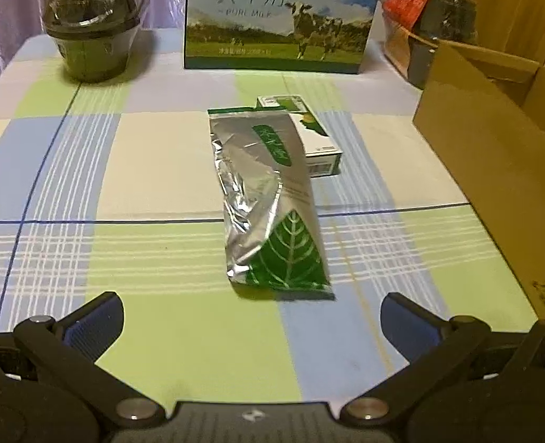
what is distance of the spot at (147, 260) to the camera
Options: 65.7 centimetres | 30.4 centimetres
30.4 centimetres
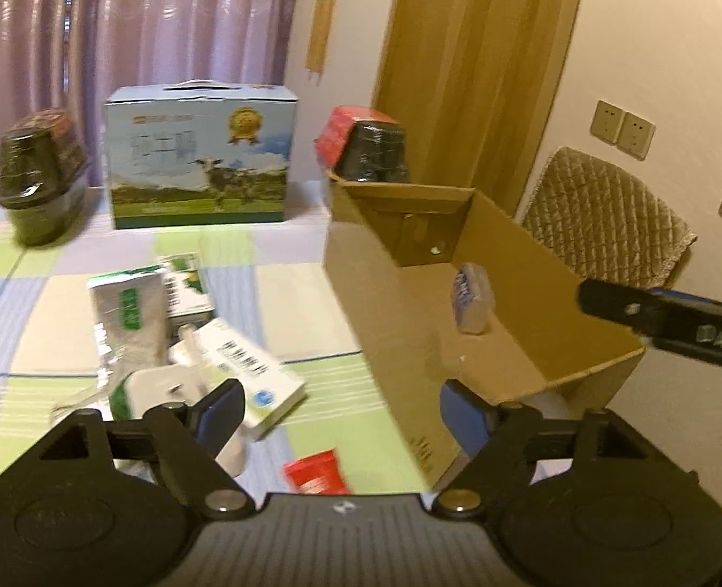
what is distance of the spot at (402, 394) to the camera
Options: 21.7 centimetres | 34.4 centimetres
34.4 centimetres
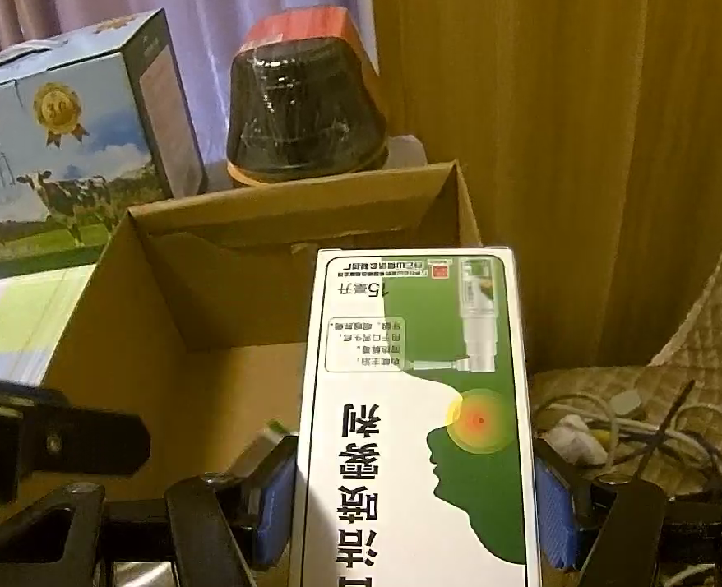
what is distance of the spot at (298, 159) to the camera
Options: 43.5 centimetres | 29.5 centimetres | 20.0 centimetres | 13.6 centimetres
43.5 centimetres
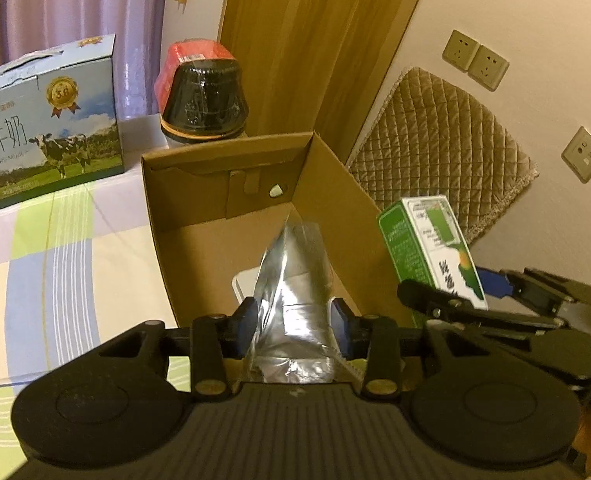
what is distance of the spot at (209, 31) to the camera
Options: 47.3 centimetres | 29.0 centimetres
47.3 centimetres
